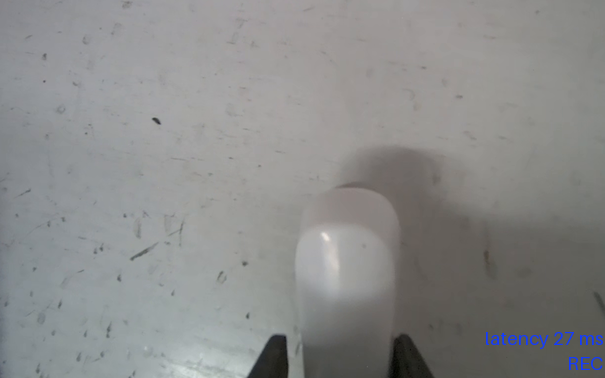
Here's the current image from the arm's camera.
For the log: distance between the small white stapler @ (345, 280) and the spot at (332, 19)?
9.1 cm.
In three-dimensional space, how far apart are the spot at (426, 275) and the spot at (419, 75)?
6.5 cm.
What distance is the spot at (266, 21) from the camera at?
12.8 cm.
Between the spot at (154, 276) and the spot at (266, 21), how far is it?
9.9 cm.
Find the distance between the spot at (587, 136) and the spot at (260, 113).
11.3 cm.
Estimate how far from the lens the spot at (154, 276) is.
13.1 cm.
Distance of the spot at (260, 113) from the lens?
12.6 cm.
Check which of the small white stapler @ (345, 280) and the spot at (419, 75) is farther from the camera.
The spot at (419, 75).
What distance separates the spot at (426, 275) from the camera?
10.9 cm.
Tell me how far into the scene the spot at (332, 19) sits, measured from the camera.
12.2 cm.
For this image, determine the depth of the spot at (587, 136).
9.9 cm.
